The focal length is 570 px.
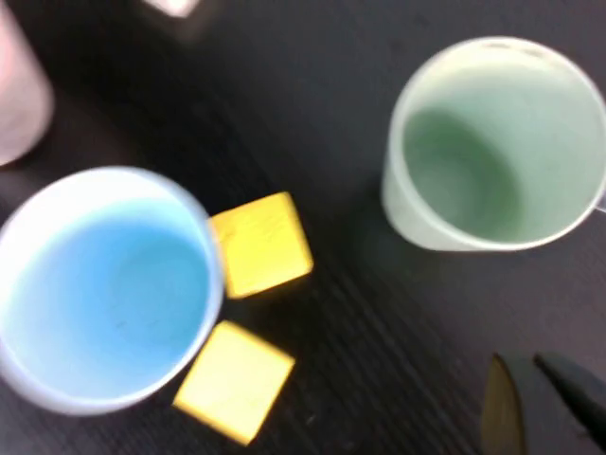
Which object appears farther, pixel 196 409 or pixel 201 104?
pixel 201 104

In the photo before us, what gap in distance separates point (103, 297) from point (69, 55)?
5.67 inches

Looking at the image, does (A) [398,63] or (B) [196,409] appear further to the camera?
(A) [398,63]

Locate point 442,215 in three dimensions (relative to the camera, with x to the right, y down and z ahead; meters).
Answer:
(0.078, -0.010, 0.303)

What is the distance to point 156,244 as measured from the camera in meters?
0.284

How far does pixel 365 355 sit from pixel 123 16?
9.12 inches

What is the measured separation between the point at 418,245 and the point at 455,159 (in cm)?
5.1

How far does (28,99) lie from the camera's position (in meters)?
0.281

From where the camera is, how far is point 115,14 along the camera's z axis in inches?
12.91

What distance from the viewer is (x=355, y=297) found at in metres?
0.301

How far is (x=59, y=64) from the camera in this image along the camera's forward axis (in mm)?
322

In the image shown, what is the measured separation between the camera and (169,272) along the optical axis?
0.285m

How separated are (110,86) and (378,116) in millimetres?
150

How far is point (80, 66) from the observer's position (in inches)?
12.66

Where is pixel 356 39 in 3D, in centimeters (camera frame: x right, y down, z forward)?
(3.5, -11.2, 33.1)

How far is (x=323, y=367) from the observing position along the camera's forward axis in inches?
11.61

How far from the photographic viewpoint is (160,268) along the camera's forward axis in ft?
0.936

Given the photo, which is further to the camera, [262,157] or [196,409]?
[262,157]

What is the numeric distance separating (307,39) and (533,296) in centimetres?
18.9

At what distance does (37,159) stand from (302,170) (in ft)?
0.469

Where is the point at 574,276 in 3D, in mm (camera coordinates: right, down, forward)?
(150, 23, 311)
